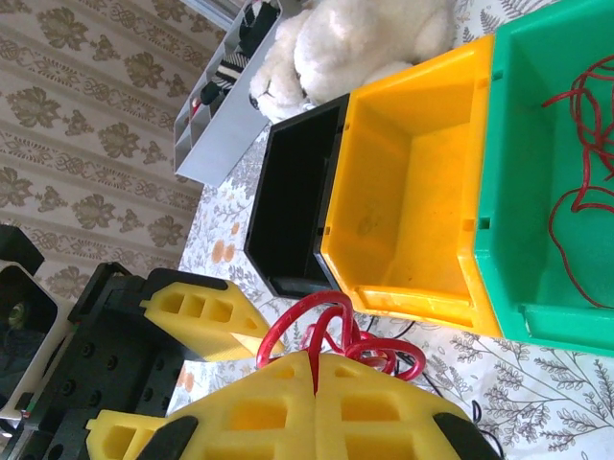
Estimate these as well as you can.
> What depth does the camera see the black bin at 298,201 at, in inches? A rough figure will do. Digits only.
16
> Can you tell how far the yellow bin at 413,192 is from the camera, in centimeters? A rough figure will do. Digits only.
33
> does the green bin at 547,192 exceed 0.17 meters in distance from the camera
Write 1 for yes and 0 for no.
1
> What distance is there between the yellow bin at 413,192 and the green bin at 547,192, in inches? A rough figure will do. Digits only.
4
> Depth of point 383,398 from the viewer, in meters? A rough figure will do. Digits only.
0.07
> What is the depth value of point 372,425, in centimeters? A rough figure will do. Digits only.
6
